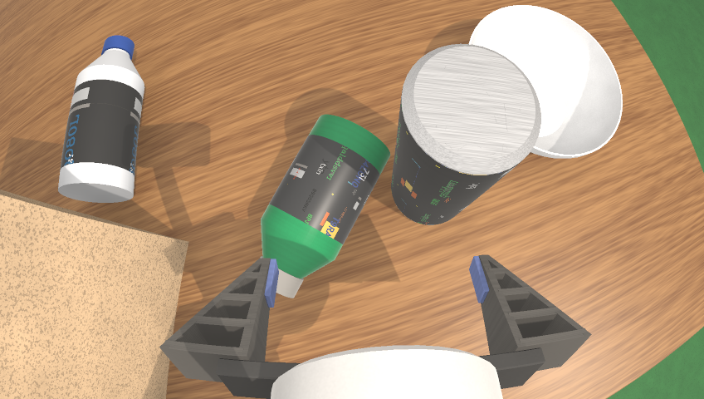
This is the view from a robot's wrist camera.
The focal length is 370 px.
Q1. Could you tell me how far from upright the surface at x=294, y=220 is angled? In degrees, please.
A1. Roughly 88 deg.

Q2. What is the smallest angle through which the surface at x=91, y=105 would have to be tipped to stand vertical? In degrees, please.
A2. Roughly 68 deg.

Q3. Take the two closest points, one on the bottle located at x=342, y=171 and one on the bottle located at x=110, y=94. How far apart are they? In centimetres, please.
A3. Roughly 11 centimeters.

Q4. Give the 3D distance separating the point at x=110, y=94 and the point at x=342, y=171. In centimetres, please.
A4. Roughly 19 centimeters.

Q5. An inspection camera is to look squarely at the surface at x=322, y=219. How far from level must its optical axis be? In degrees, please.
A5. Roughly 61 deg.

